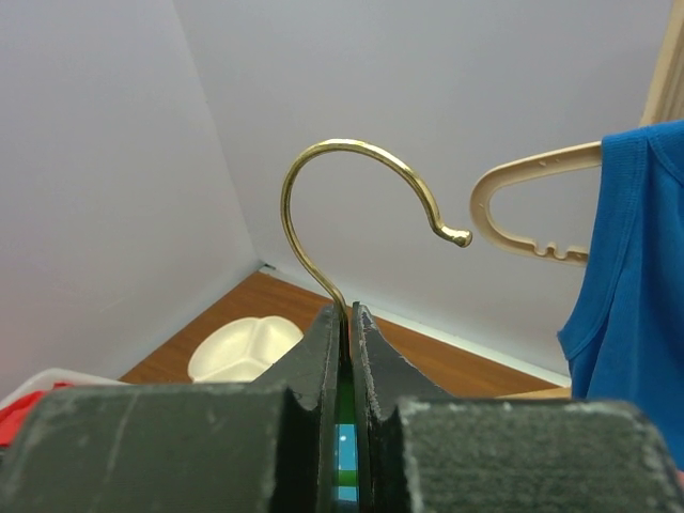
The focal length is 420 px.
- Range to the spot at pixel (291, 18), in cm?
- 62.4 centimeters
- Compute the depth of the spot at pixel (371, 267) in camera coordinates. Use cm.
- 82.3 centimeters
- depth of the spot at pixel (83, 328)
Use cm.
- 75.3 centimeters
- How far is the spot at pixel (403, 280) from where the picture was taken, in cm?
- 78.9 centimeters
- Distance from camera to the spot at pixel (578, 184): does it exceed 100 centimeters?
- No
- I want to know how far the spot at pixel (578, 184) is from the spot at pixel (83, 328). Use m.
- 0.829 meters
